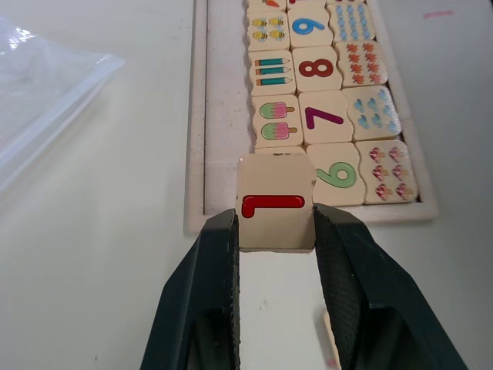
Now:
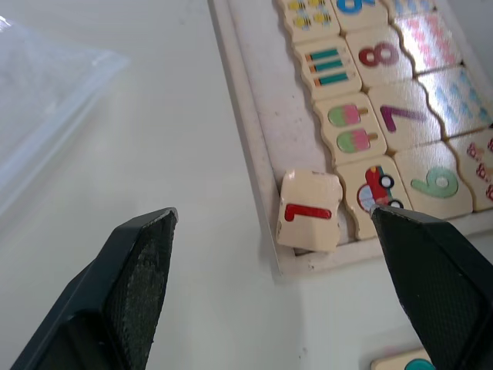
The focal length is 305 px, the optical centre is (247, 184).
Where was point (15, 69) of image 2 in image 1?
[32, 73]
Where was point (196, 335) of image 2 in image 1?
hidden
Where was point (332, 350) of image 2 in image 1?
[292, 302]
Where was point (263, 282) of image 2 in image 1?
hidden
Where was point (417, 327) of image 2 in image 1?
on the gripper
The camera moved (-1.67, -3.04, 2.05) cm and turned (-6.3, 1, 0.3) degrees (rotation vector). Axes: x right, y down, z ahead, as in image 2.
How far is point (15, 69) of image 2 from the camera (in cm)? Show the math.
Same point in image 1: (32, 73)
Lens distortion: small
With the camera's turn undone = (32, 73) rotated by (6.3, -1, -0.3) degrees = (13, 33)
Disparity in y = 33 - 69 = -36 px
Pixels from centre = 33 - 184 = -151 px
Depth = (focal length · move down - pixels from centre · move ahead) / disparity = (305 · (-3.04) - (-151) · 2.05) / (-36) = (-927.2 - (-309.55)) / (-36) = -617.65 / (-36) = 17.2 cm
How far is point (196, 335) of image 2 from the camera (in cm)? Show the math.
Same point in image 1: hidden, so can't triangulate
Depth ≈ 12.9 cm
